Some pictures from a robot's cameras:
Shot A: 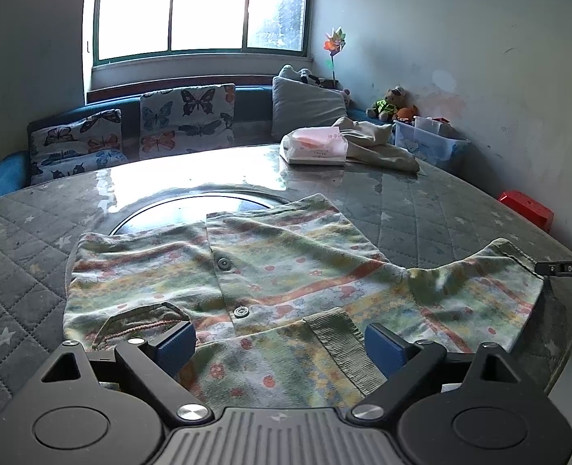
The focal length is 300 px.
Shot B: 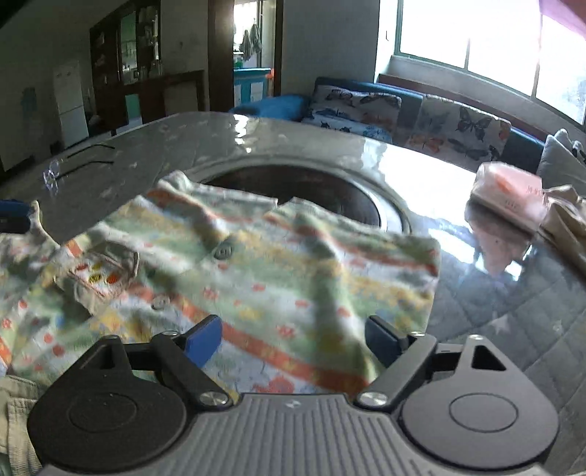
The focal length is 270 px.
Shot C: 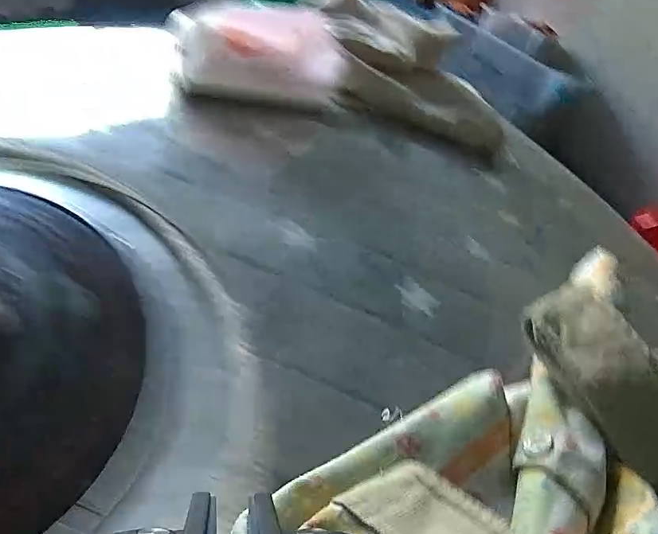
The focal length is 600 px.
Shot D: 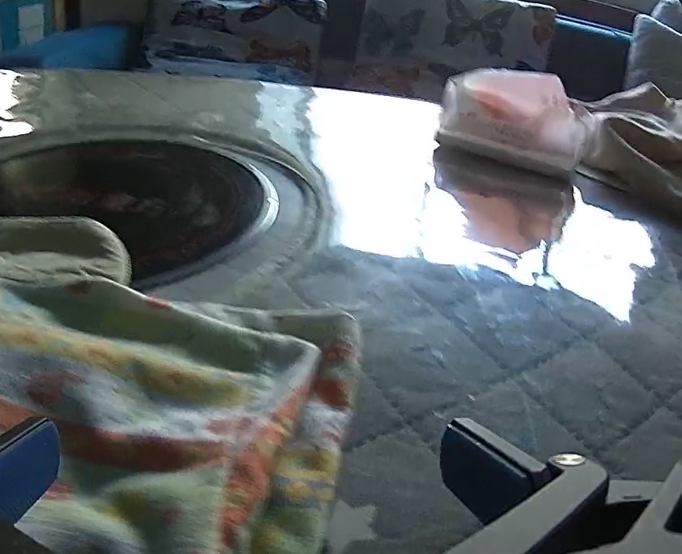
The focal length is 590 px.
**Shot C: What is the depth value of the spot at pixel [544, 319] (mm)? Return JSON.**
{"value_mm": 236}

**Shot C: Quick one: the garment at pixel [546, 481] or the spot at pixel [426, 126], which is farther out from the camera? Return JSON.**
{"value": "spot at pixel [426, 126]"}

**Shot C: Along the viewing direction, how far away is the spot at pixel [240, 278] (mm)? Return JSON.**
{"value_mm": 275}

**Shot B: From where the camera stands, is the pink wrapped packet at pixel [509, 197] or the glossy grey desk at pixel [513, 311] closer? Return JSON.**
{"value": "glossy grey desk"}

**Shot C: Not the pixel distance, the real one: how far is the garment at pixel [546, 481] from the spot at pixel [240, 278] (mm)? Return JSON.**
{"value_mm": 162}

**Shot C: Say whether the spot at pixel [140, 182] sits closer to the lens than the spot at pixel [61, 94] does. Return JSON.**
{"value": true}

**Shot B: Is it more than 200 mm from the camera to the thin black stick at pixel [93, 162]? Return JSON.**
{"value": true}

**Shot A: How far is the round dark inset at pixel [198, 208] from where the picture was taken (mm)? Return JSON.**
{"value_mm": 408}

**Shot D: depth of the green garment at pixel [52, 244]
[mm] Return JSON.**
{"value_mm": 270}

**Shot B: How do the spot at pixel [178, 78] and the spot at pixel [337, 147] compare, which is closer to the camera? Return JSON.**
{"value": "spot at pixel [337, 147]"}

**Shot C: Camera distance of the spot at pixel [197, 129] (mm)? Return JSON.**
{"value_mm": 378}

